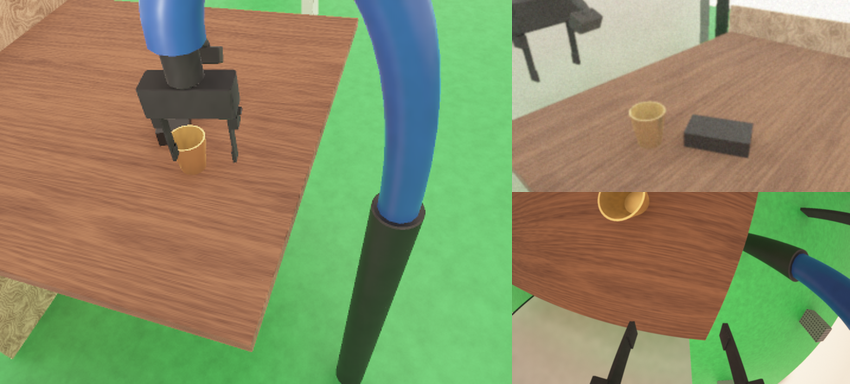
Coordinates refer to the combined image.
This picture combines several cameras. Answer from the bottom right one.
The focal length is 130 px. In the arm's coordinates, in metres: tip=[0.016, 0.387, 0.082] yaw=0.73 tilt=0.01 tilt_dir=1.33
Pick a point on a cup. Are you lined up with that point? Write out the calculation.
Cup: at (622, 204)
Where the gripper would land: (679, 271)
Offset right in the image ≈ -0.107 m
Offset up in the image ≈ 0.138 m
Image right, in the arm's axes = (cos(yaw), sin(yaw)) = (cos(0.73), sin(0.73)) = (0.745, 0.667)
Image up, in the arm's axes = (-sin(yaw), cos(yaw)) = (-0.667, 0.745)
Move = offset right × image right + offset up × image up = -0.107 × (0.745, 0.667) + 0.138 × (-0.667, 0.745) = (-0.172, 0.031) m
Goal = tip + move = (0.016, 0.387) + (-0.172, 0.031) = (-0.156, 0.418) m
Length of the move = √((-0.172)² + 0.031²) = 0.175 m
Lined up (within 0.02 m)? 0.175 ≥ 0.02, so no
